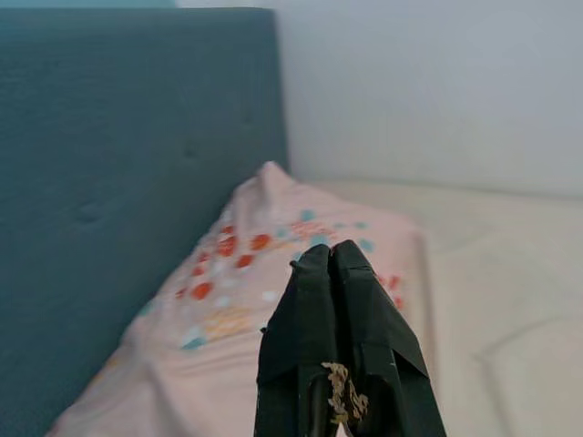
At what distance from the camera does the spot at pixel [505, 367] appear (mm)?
approximately 493 millimetres
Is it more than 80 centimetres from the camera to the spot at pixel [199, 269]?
no
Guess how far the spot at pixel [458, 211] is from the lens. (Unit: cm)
approximately 81.1 centimetres
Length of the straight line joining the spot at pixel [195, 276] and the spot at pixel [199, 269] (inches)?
approximately 0.7 inches
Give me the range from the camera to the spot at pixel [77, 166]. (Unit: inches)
approximately 16.9 inches
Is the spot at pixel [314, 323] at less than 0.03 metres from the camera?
no
